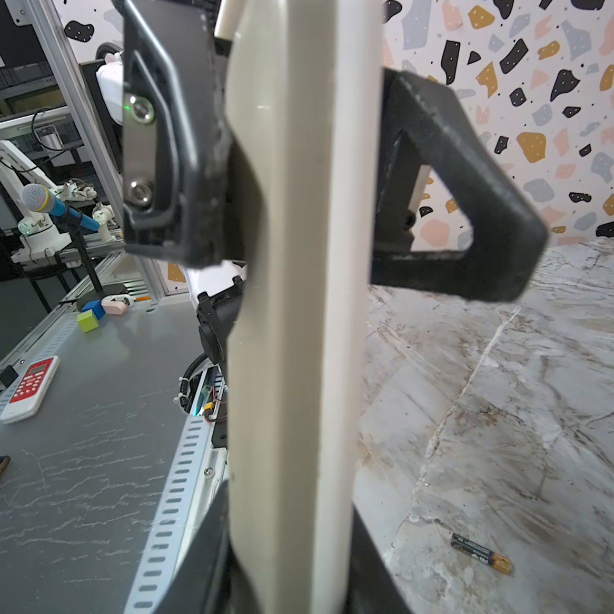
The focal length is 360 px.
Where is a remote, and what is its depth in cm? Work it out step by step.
Position in the image: (23, 404)
Edges: (13, 421), (51, 357)
Size in the image = sqrt((51 - 13)**2 + (421 - 357)**2) = 74 px
Actual size ~ 12.7 cm
Depth = focal length * actual size / size in the image = 360 * 12.7 / 74 = 61.8 cm
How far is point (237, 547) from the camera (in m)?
0.065
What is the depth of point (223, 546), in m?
0.070
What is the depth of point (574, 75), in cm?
58.4
